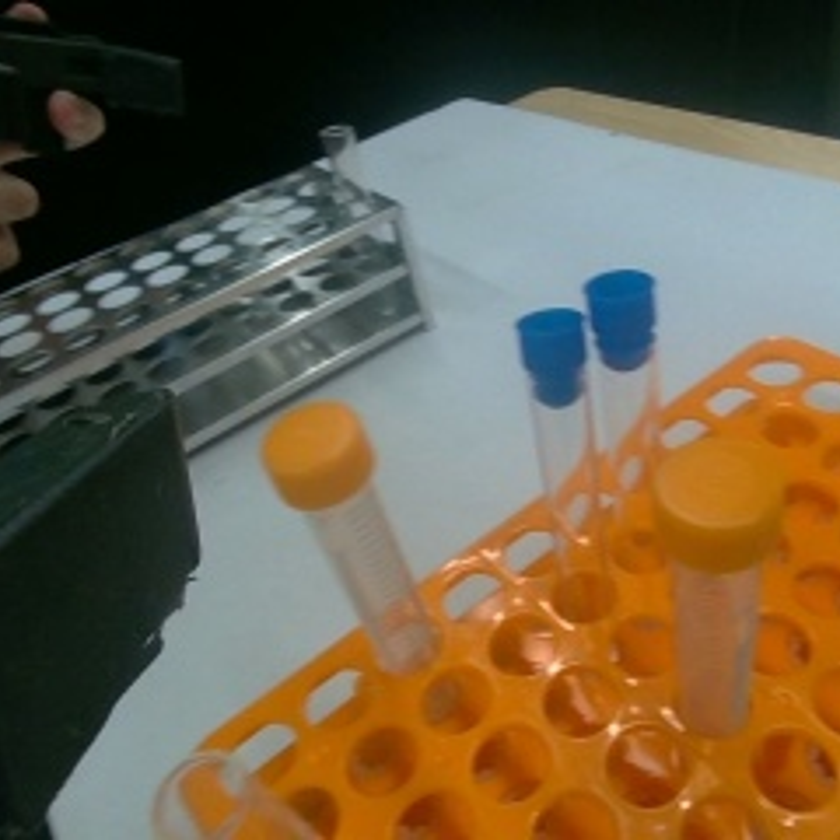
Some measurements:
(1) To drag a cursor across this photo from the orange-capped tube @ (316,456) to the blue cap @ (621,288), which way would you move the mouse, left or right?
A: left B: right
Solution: B
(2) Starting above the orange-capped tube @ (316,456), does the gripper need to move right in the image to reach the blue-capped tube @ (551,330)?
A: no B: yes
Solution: B
